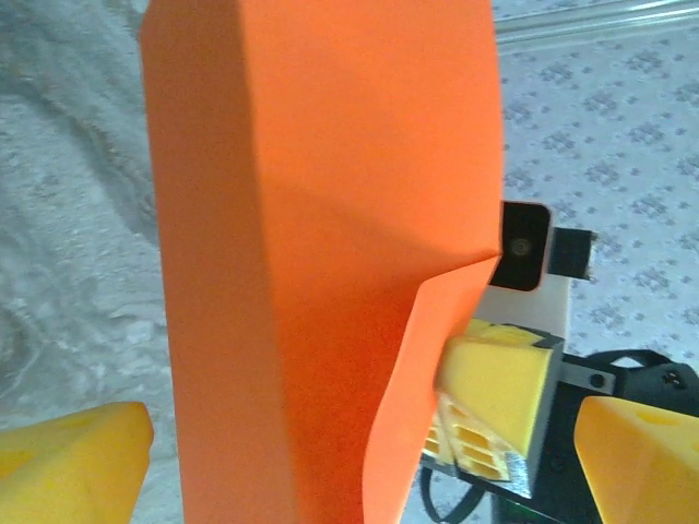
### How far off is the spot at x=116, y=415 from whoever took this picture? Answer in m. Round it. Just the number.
0.08

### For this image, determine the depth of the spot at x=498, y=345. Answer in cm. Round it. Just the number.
13

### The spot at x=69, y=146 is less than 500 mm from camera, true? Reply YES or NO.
YES

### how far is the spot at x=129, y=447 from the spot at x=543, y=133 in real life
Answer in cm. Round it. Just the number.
76

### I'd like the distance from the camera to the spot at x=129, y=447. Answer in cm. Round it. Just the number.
9

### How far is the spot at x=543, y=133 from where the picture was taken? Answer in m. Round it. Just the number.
0.71

